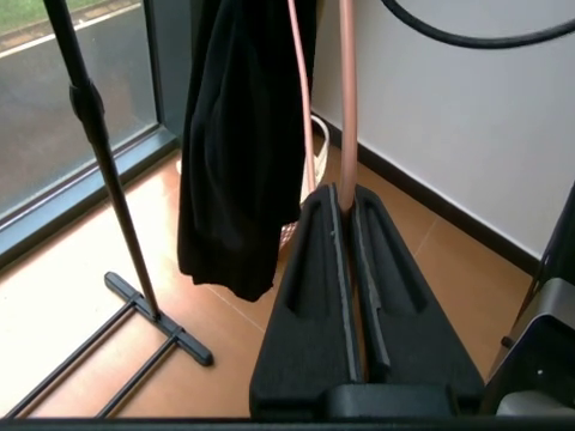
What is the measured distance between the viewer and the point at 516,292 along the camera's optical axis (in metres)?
1.413

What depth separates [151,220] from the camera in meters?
1.370

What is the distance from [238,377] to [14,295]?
0.684m

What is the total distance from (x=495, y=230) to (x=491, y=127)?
43.3 centimetres

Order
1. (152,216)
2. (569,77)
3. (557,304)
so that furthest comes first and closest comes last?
1. (152,216)
2. (569,77)
3. (557,304)

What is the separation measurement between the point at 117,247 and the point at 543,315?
4.023 feet

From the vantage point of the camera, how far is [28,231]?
3.946 ft

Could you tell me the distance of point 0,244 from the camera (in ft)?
3.825

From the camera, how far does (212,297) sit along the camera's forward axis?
124.0 centimetres

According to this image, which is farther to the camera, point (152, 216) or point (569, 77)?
point (152, 216)

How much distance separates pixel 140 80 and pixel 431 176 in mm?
1125

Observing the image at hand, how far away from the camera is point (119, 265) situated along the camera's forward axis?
1.249 meters

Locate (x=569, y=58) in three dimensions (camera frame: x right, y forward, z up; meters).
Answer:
(0.774, 1.003, 0.433)

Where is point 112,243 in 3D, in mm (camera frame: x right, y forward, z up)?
(-567, 1289, -90)

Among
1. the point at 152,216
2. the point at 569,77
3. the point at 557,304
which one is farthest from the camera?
the point at 152,216

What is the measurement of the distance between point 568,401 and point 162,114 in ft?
4.740

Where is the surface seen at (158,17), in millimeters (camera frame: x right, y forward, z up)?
(-374, 1145, 579)

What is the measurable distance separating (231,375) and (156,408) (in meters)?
0.209

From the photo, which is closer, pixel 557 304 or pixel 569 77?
pixel 557 304

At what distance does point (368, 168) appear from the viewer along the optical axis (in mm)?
1697

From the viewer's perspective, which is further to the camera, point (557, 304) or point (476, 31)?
point (476, 31)

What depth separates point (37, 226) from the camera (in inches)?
47.83

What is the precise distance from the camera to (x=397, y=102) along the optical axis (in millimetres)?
1434
